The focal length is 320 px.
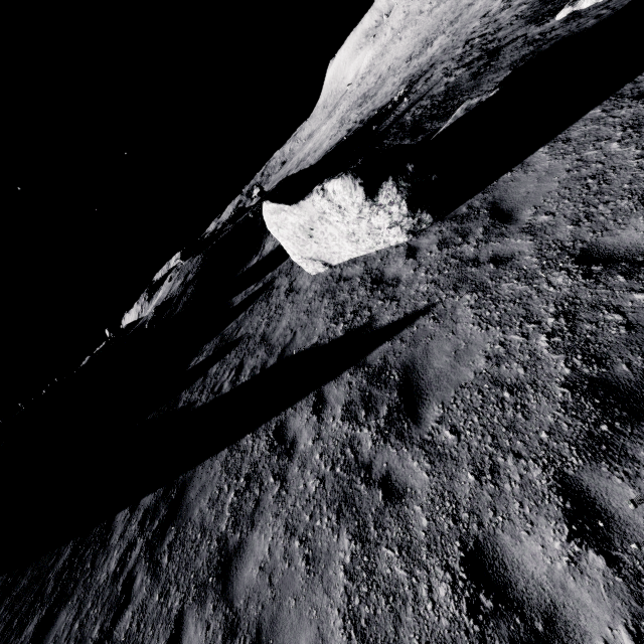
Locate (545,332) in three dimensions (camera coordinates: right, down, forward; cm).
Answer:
(288, 14, 415)

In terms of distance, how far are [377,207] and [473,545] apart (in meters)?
6.57

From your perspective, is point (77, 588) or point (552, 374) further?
point (77, 588)

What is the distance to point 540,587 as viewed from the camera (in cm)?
273

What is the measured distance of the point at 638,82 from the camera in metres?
6.17

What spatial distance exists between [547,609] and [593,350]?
2574 mm

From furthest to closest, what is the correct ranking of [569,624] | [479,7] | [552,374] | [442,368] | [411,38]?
[411,38], [479,7], [442,368], [552,374], [569,624]

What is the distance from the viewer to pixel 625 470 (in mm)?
2848

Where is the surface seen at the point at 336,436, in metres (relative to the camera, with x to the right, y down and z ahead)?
(0.24, 1.90, 5.36)

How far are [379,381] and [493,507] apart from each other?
250 centimetres

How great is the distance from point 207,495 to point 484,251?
7244mm

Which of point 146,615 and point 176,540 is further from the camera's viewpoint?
point 176,540

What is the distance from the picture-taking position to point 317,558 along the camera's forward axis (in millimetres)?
4203

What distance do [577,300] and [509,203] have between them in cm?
303

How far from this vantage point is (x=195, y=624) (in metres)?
4.79

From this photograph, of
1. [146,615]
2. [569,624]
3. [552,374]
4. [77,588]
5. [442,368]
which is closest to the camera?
[569,624]

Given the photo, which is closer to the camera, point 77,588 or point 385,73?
point 77,588

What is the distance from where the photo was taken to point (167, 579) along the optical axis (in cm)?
575

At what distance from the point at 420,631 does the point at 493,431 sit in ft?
6.93

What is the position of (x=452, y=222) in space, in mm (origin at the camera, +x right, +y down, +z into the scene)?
(2936, -2233, 7254)

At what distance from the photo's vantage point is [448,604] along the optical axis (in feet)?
10.0

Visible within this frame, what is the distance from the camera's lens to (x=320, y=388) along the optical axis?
6.46m

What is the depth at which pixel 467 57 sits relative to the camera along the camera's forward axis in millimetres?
17969
